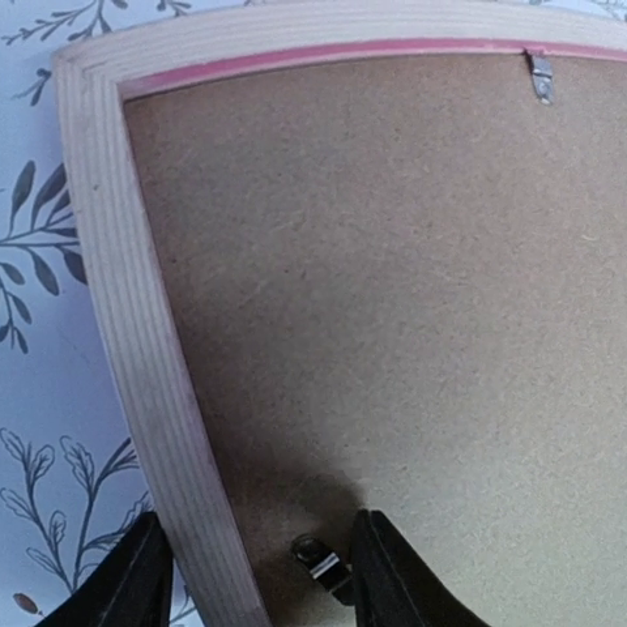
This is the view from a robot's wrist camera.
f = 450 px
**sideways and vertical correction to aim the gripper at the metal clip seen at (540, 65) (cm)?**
Roughly 9.0 centimeters to the right and 11.0 centimeters up.

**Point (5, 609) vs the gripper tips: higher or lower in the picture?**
Point (5, 609) is lower in the picture.

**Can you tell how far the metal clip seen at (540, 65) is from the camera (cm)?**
The depth is 11.1 centimeters.

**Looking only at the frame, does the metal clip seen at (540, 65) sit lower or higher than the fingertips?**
In the frame, the metal clip seen at (540, 65) appears higher than the fingertips.

